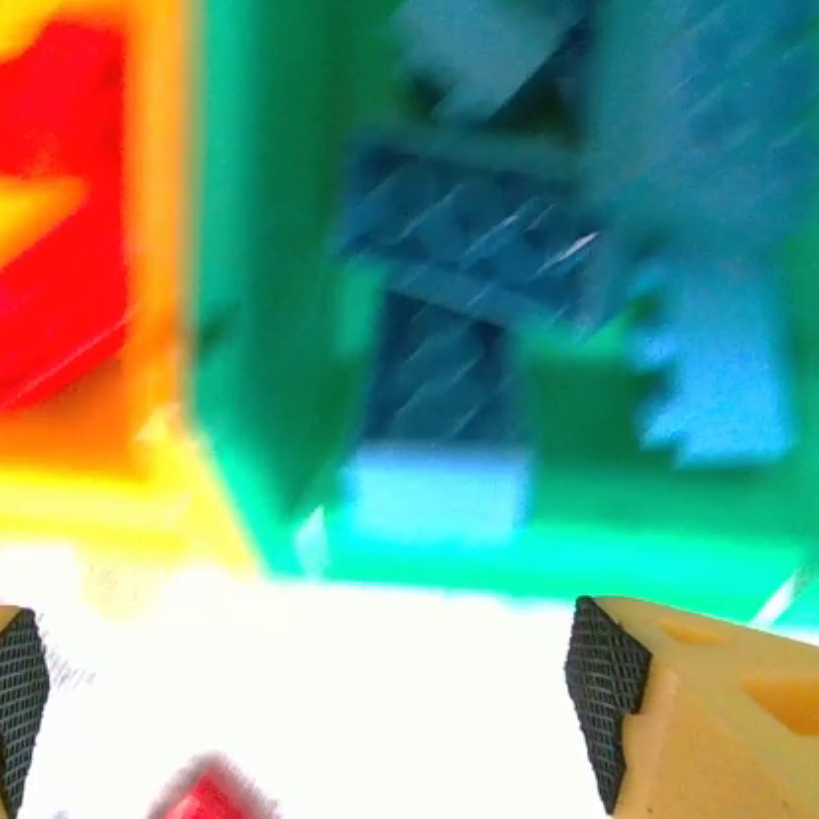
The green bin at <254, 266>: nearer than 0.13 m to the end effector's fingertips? Yep.
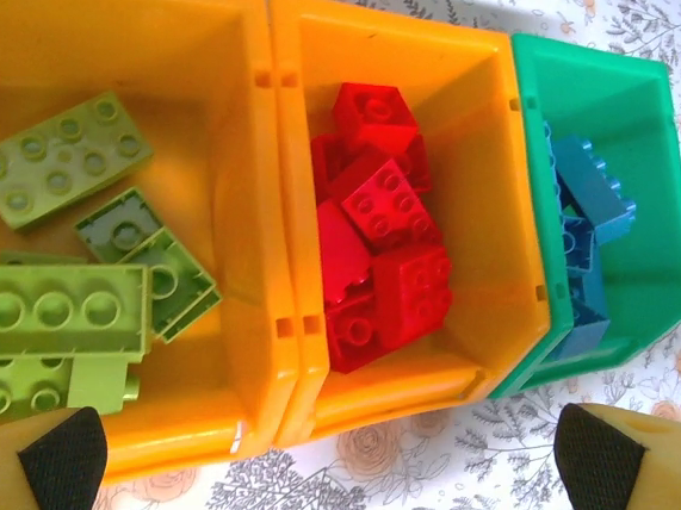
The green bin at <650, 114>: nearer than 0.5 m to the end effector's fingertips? Yep.
